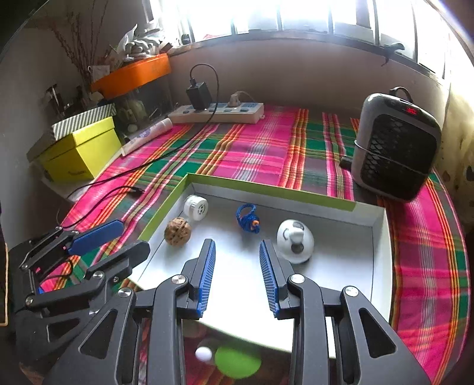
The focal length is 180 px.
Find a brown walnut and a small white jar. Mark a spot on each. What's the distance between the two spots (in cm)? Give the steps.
Brown walnut: pixel (178, 231), depth ≈ 18.0 cm
Small white jar: pixel (195, 206), depth ≈ 19.9 cm
Gap in the image plane ≈ 3.0 cm
Depth gap = 19.9 - 18.0 = 1.9 cm
Distance = sqrt(gap in the image plane^2 + depth gap^2) = sqrt(3.0^2 + 1.9^2) = 3.6 cm
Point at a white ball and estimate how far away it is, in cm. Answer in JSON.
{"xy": [203, 354], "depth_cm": 9.5}
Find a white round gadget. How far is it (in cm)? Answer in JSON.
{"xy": [294, 241], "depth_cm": 15.7}
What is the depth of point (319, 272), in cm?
15.2
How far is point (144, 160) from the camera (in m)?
0.340
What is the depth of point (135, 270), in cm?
17.0
